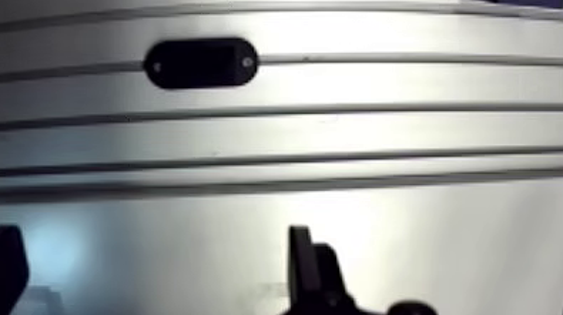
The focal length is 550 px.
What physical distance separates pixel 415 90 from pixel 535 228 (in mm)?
234

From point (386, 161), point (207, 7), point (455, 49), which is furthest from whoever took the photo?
point (386, 161)

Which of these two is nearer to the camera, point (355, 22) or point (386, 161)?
point (355, 22)

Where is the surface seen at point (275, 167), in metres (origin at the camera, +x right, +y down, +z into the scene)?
(-0.006, 0.010, 0.547)

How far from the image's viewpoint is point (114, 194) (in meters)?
0.527

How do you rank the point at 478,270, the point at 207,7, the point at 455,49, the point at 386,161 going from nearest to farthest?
1. the point at 207,7
2. the point at 455,49
3. the point at 386,161
4. the point at 478,270

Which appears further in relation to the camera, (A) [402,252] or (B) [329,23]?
(A) [402,252]

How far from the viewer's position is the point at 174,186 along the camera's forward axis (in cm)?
54.0

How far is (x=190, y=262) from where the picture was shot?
561 millimetres

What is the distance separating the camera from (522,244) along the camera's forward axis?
601 mm

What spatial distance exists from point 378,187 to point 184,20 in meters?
0.253

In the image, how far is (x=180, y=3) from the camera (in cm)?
47.9

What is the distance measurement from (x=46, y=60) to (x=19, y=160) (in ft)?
0.359

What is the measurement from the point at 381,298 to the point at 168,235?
249mm

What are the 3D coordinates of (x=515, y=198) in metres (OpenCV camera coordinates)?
(0.265, 0.045, 0.577)

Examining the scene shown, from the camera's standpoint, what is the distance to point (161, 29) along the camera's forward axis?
19.14 inches

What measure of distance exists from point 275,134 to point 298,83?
55 millimetres

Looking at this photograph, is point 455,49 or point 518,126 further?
point 518,126

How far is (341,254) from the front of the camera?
0.579 meters

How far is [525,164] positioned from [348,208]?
214mm

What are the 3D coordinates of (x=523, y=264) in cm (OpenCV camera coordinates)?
(29.7, 12.8, 61.2)

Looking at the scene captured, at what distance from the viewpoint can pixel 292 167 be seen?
0.549 meters

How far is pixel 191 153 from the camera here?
1.742 ft
